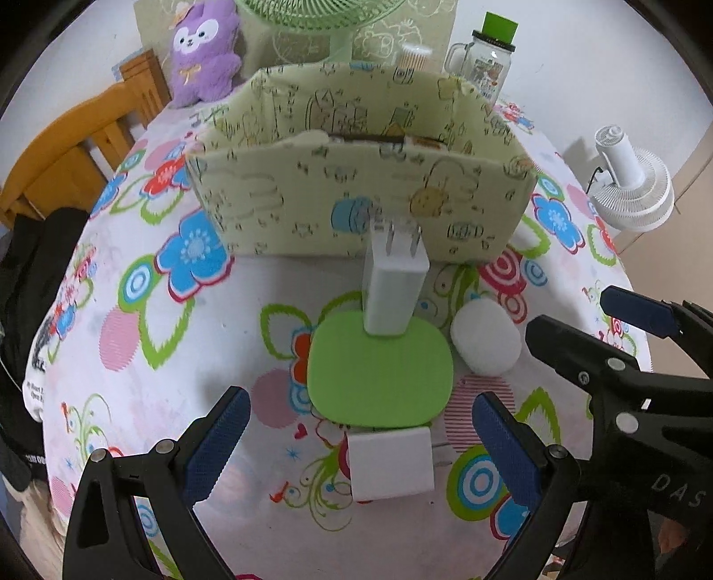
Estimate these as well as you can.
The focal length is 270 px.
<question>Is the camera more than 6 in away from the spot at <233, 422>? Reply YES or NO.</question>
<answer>NO</answer>
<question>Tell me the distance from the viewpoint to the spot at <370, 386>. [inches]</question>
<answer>The spot at <370, 386> sits about 6.3 in away.</answer>
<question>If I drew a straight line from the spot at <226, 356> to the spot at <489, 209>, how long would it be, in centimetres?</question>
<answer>Best guess: 19.0 cm.</answer>
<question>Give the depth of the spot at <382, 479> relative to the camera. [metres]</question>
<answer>Somewhere near 0.125 m.</answer>
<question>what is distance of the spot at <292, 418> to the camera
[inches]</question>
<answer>Approximately 6.1 in.</answer>
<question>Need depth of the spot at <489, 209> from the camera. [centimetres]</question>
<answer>13.7 cm or so.</answer>
